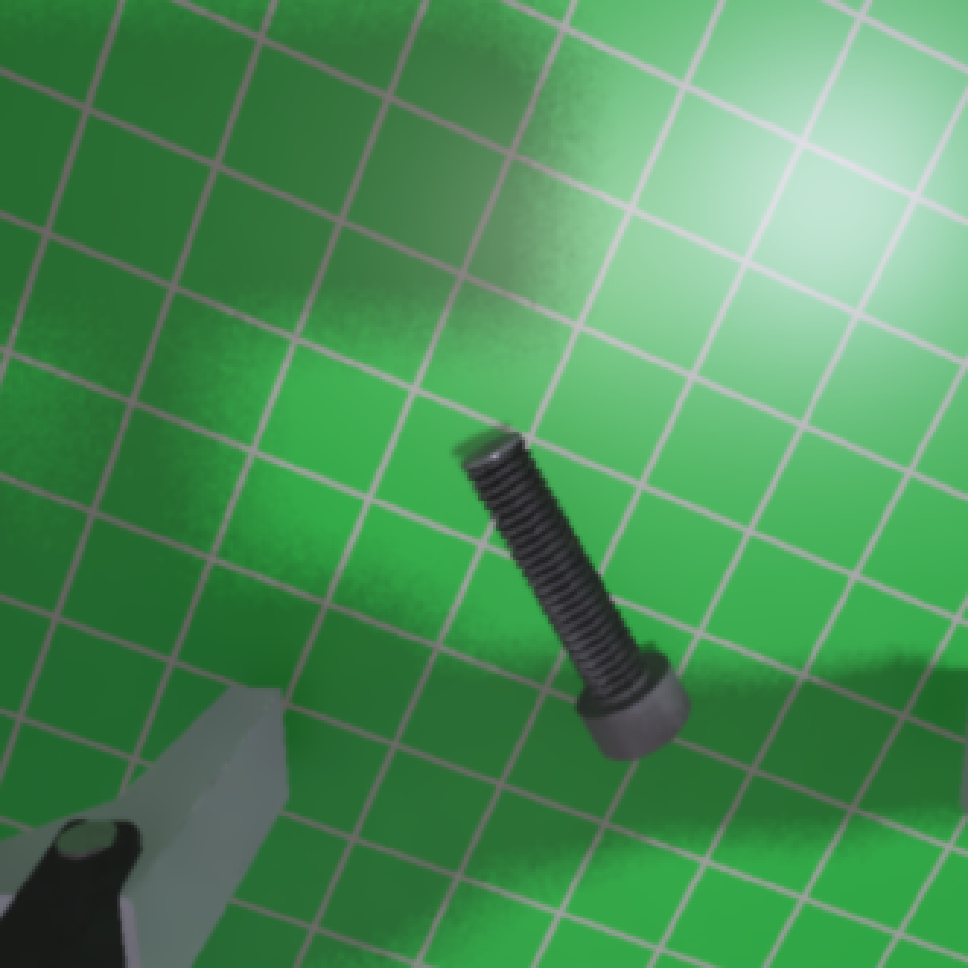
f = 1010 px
<question>Tell me whether pixel <768, 196> is left or right of the end effector.</question>
<answer>right</answer>
<question>Moving forward 1.7 centimetres along where it's aimed, does the hand stay short of pixel <768, 196>? Reply YES or NO.</question>
<answer>NO</answer>
<question>fingers -> the bolt: lateral, vertical, depth? No need to be exact.</question>
<answer>left 0 centimetres; up 2 centimetres; back 0 centimetres</answer>
<question>how far left right up down to get on pixel <616, 549>
No need to be exact.</question>
<answer>left 0 centimetres; up 2 centimetres</answer>
